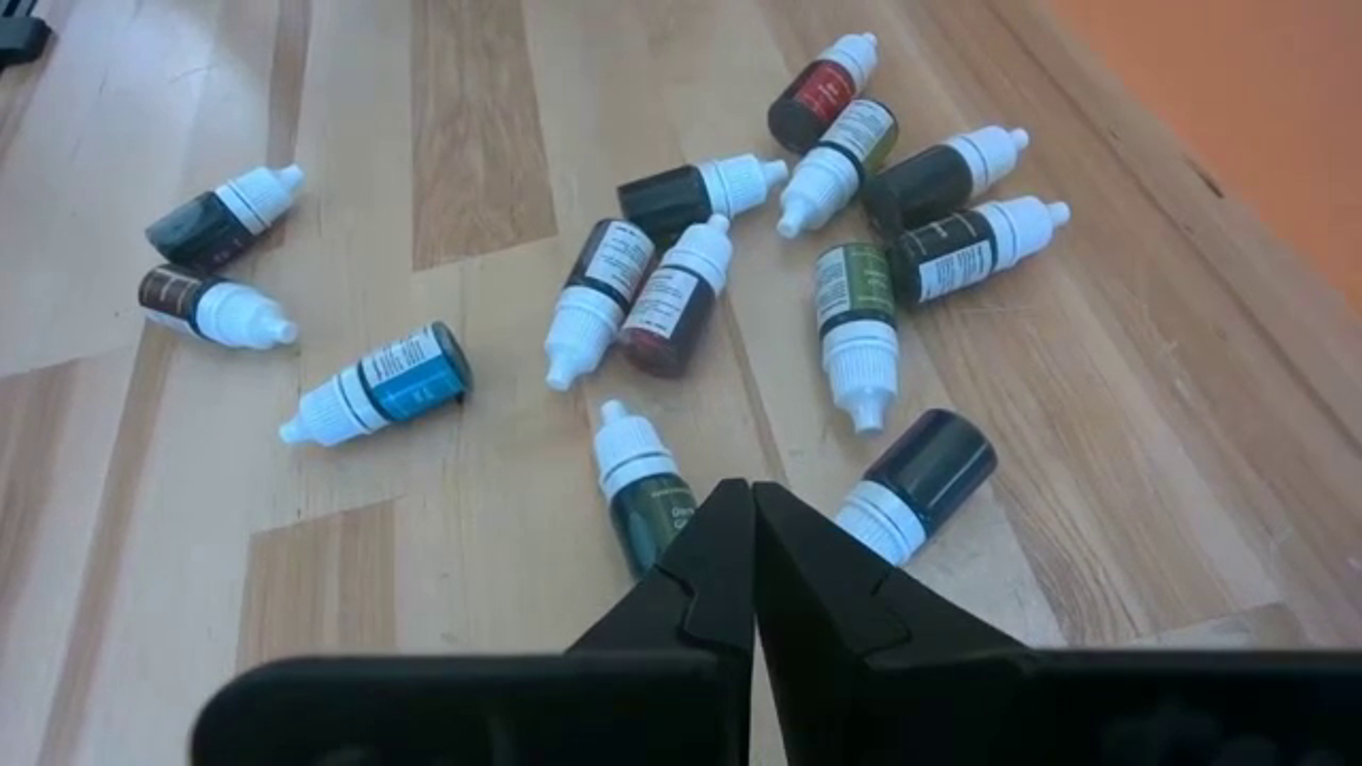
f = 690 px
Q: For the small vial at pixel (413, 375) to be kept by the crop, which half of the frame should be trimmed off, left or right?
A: Right.
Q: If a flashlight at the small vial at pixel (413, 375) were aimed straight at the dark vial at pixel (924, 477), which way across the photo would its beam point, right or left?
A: Right.
